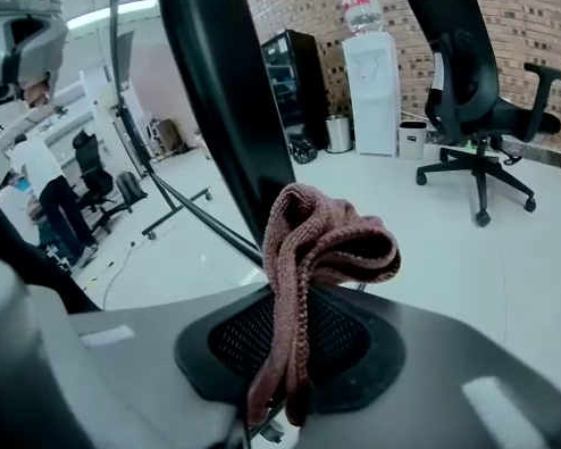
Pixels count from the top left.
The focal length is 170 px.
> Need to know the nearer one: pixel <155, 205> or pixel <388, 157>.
pixel <388, 157>
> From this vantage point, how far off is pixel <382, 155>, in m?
1.06m
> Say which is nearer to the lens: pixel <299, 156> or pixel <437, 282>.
pixel <437, 282>
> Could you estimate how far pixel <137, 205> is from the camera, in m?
1.85m
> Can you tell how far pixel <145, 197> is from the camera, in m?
1.97m
